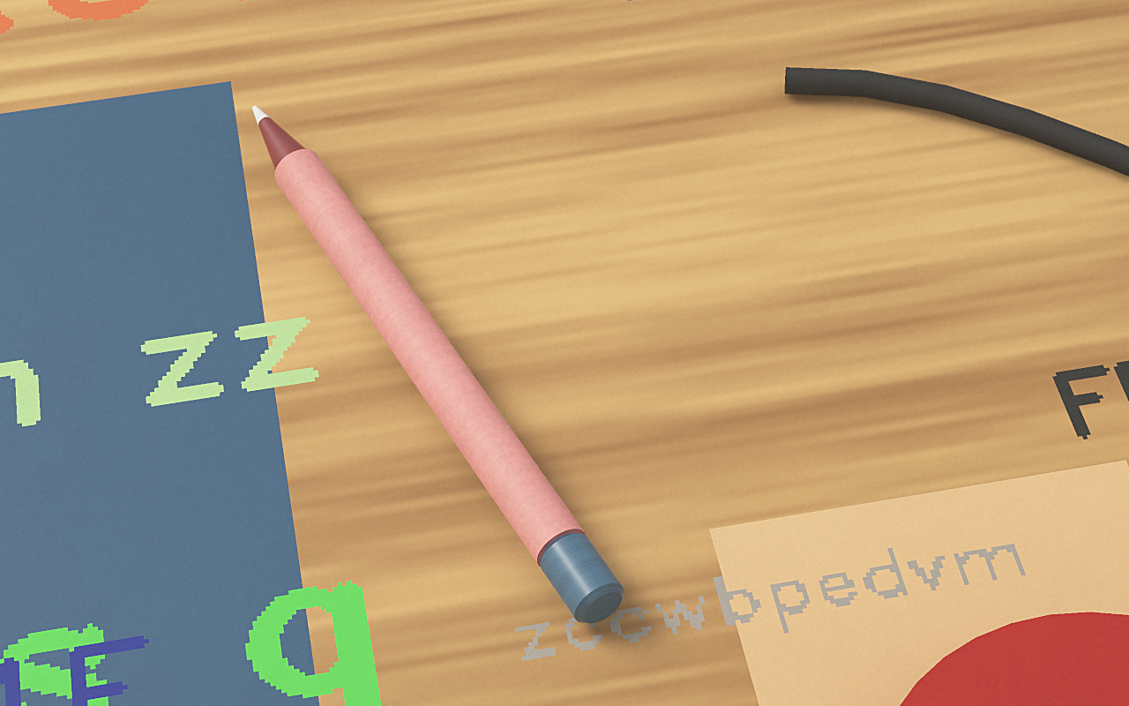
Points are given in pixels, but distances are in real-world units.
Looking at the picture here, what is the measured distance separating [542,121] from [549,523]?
98 mm

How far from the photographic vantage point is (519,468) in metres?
0.365

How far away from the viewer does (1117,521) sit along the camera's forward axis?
1.204 feet

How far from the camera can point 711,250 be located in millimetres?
406

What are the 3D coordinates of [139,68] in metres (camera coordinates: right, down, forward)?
(-0.080, -0.054, 0.437)

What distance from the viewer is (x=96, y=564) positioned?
36.5 centimetres

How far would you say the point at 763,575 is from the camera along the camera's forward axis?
0.361 metres

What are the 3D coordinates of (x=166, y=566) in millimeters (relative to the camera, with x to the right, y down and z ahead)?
(-63, 34, 364)

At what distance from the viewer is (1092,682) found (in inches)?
12.84

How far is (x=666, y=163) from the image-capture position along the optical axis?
1.376ft

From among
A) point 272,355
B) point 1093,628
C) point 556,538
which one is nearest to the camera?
point 1093,628

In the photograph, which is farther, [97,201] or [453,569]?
[97,201]

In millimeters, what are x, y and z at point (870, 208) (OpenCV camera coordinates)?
(54, -26, 411)

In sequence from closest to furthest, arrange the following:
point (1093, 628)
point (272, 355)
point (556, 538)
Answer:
point (1093, 628), point (556, 538), point (272, 355)

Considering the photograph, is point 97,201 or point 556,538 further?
point 97,201

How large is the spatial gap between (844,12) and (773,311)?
3.06 inches

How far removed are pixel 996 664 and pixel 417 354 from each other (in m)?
0.110

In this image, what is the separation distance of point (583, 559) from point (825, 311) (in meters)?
0.071

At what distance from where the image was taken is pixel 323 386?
38.7 centimetres

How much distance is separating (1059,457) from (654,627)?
0.243 ft

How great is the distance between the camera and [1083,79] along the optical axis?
0.432 m

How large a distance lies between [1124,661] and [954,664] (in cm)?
2.4

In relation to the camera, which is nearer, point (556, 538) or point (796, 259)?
point (556, 538)
